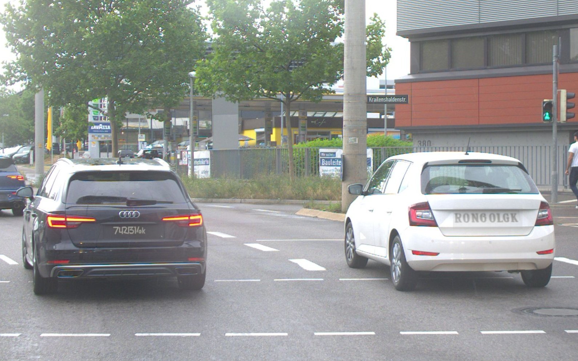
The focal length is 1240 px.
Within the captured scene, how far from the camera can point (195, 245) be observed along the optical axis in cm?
1198

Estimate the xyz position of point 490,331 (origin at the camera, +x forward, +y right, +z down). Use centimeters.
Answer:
(1045, 169, 126)

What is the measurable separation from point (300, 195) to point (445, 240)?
23.7 metres

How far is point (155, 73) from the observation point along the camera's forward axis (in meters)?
49.2

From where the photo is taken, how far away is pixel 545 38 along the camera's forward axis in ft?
157

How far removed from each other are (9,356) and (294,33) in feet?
87.9

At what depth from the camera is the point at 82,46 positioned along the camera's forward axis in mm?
42698

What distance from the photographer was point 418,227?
41.1 feet

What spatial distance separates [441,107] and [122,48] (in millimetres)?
13965

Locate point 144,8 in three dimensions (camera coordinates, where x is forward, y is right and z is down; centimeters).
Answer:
(4220, -491, -581)

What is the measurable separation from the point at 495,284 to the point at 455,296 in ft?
1.41

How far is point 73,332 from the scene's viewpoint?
10676mm

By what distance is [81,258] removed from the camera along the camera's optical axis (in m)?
11.7

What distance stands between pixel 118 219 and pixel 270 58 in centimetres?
2609

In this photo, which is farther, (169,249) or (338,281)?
(338,281)

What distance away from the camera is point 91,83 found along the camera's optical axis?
46.1m

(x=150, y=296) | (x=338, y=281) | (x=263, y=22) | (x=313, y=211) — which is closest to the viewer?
(x=150, y=296)

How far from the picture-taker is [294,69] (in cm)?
3681

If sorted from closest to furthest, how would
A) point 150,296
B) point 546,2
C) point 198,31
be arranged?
1. point 150,296
2. point 198,31
3. point 546,2

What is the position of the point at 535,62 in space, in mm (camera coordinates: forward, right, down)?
(48213, 9576, -4532)

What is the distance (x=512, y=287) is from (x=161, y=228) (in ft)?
12.8

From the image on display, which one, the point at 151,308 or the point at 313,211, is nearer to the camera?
the point at 151,308
